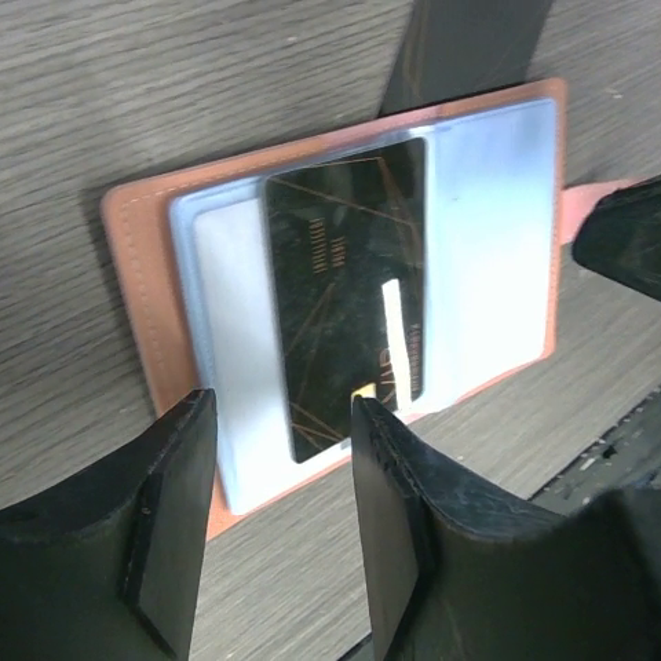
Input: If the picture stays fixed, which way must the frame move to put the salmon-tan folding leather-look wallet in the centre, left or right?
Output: left
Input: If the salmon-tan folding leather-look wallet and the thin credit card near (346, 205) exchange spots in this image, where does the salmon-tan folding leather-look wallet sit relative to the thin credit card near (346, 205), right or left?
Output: right
